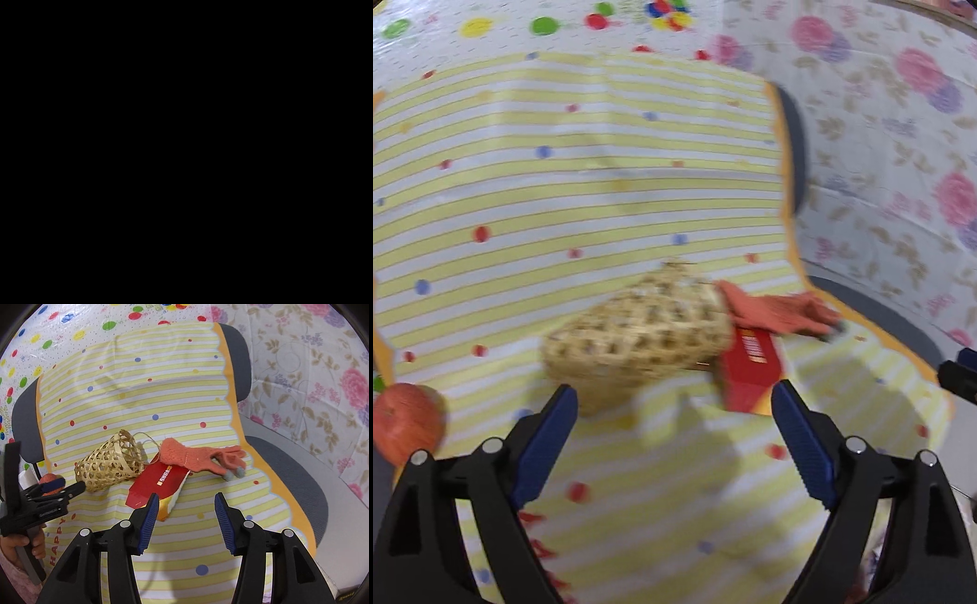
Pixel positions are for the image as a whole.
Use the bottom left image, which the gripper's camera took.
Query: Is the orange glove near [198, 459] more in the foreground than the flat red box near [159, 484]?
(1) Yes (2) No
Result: 2
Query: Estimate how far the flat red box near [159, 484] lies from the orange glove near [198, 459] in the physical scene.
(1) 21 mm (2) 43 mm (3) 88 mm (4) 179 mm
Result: 3
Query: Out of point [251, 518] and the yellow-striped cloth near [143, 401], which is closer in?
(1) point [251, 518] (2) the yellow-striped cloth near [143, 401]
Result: 1
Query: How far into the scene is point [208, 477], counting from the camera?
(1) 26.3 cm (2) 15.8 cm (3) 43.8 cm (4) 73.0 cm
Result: 1
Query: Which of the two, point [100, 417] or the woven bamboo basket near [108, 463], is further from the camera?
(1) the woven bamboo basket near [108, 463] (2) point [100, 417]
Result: 2
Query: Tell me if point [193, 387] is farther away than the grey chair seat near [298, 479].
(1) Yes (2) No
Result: 1
